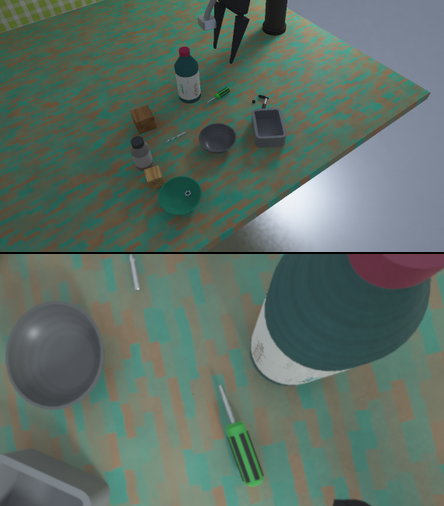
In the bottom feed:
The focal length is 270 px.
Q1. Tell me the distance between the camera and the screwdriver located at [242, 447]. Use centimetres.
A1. 23.4 cm

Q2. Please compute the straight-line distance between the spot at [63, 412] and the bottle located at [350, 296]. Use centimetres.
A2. 26.2 cm

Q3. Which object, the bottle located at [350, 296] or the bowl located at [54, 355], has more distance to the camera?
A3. the bowl

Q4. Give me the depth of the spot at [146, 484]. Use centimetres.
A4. 24.9 cm

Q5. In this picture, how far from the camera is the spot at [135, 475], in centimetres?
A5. 25.0 cm

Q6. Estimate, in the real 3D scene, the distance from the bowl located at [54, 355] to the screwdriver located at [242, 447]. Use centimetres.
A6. 20.7 cm

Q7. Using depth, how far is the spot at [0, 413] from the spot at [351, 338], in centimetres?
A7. 32.3 cm

